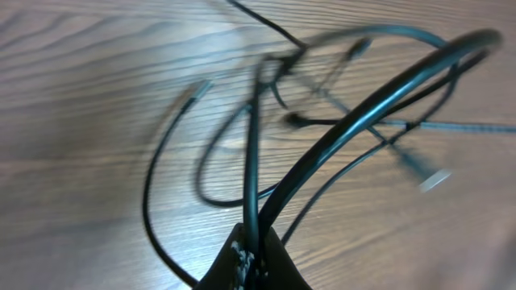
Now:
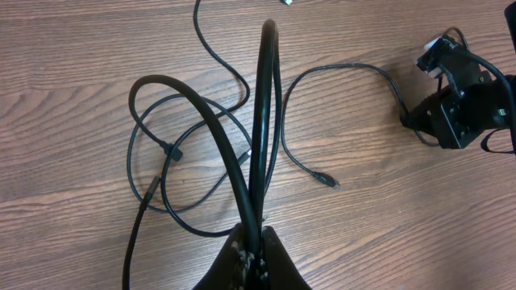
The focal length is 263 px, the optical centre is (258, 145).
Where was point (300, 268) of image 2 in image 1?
[302, 263]
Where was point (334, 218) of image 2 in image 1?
[345, 216]
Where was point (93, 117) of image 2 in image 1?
[81, 62]
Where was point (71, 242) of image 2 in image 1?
[43, 224]
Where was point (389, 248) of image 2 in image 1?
[385, 247]
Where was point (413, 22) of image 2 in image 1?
[469, 15]
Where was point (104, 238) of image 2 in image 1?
[88, 221]
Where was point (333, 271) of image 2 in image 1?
[332, 265]
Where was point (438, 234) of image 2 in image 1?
[428, 236]
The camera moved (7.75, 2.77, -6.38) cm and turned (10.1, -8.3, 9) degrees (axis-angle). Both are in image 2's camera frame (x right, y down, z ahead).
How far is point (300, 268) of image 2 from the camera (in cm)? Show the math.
Same point in image 1: (302, 263)
Lens distortion: small
Without the rotation = (302, 263) rotated by (-10.1, 8.3, -9) degrees = (374, 318)
Parallax in x = 374 - 300 = 74 px
Pixels from centre = 374 - 258 = 116 px
Depth = (focal length * move right - pixels from centre * move ahead) / parallax = (263 * 7.75 - 116 * (-6.38)) / 74 = (2038.25 - (-740.08)) / 74 = 2778.33 / 74 = 37.5 cm
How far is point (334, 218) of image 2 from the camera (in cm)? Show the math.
Same point in image 1: (345, 216)
Lens distortion: small
Without the rotation = (345, 216) rotated by (-10.1, 8.3, -9) degrees = (413, 255)
Parallax in x = 413 - 334 = 79 px
Pixels from centre = 413 - 258 = 155 px
Depth = (focal length * move right - pixels from centre * move ahead) / parallax = (263 * 7.75 - 155 * (-6.38)) / 79 = (2038.25 - (-988.9)) / 79 = 3027.15 / 79 = 38.3 cm
